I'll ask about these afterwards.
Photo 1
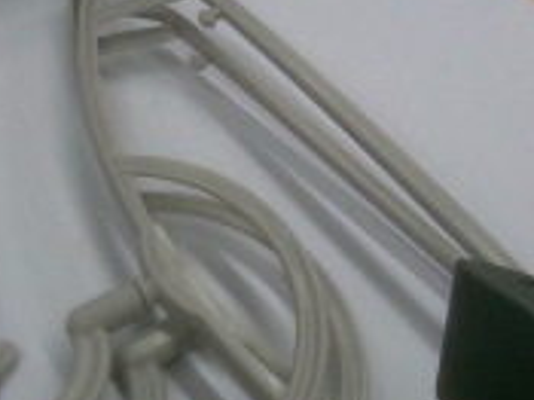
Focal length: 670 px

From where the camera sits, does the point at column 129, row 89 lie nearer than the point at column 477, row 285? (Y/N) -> N
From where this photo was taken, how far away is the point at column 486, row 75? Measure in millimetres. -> 390
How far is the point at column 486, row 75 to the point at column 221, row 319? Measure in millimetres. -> 241
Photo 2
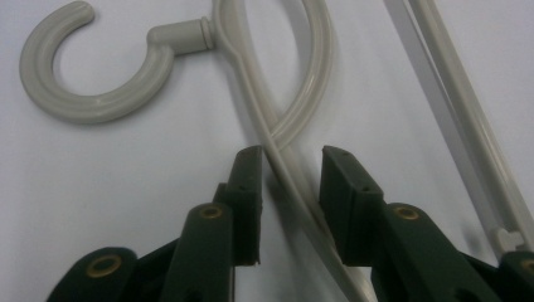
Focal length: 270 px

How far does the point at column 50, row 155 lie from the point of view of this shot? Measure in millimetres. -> 115
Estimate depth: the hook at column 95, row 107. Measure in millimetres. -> 117
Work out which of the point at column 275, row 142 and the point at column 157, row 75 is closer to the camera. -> point at column 275, row 142
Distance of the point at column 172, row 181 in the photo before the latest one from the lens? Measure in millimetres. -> 270
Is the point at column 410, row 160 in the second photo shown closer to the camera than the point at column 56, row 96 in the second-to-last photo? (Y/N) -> Y
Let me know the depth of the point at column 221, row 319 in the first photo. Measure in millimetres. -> 220
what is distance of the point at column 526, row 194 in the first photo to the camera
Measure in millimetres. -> 323
